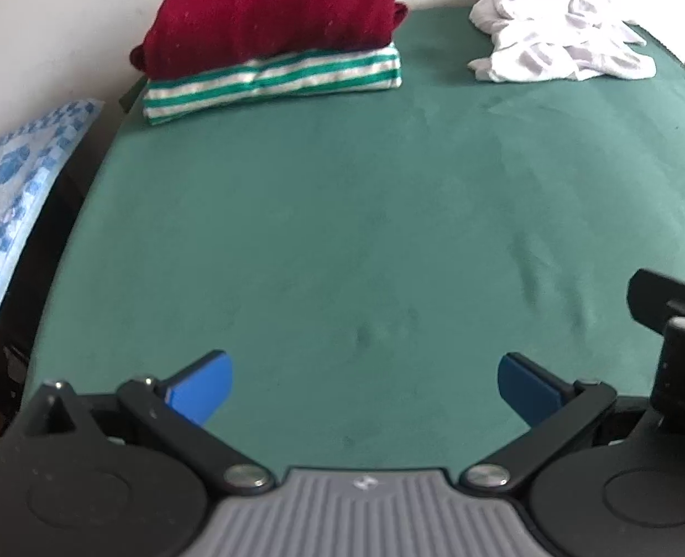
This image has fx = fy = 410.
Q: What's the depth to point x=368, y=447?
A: approx. 14.4 centimeters
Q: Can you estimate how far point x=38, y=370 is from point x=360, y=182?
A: approx. 21.6 centimeters
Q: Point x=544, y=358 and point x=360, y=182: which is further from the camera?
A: point x=360, y=182
